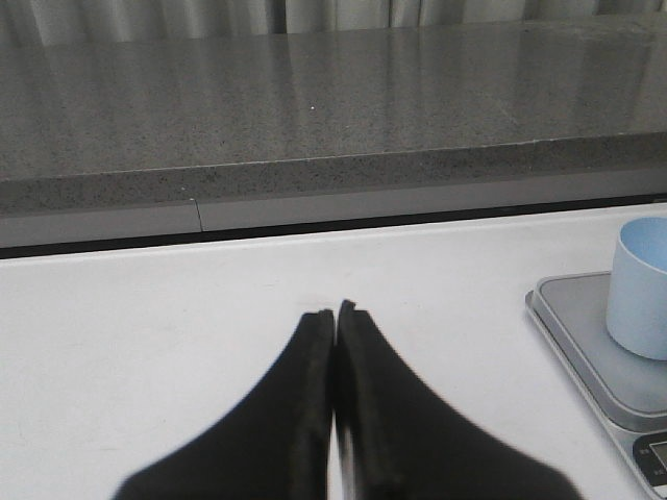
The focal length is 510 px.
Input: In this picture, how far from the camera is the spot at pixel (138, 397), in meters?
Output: About 0.403 meters from the camera.
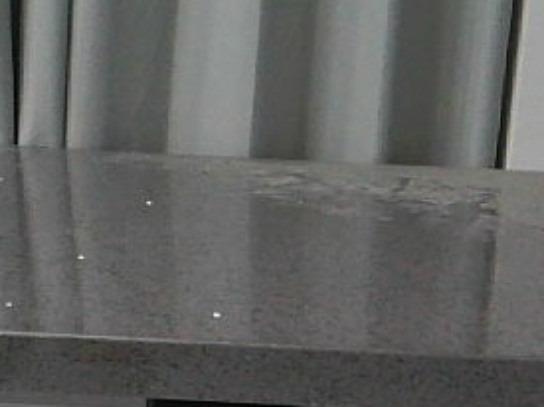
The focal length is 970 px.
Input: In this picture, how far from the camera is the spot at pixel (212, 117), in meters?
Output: About 1.214 meters from the camera.
